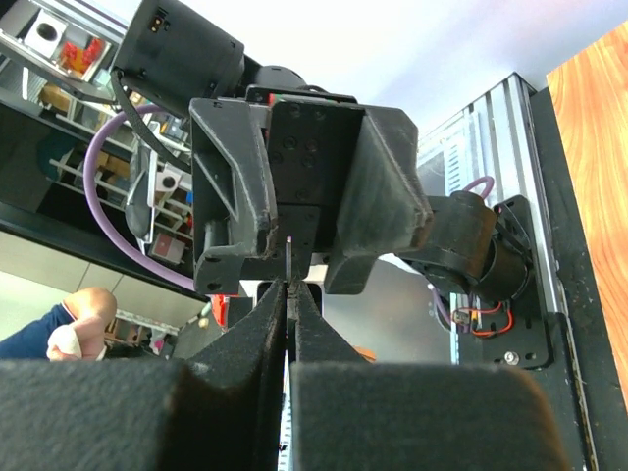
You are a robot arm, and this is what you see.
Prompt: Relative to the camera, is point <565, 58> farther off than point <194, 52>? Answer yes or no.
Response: yes

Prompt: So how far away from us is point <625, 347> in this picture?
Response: roughly 35.0 centimetres

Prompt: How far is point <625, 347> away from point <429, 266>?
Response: roughly 17.0 centimetres

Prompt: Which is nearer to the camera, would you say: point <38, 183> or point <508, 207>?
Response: point <508, 207>

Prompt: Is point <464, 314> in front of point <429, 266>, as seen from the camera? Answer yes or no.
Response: no

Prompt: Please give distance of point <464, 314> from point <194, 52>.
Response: roughly 41.1 centimetres

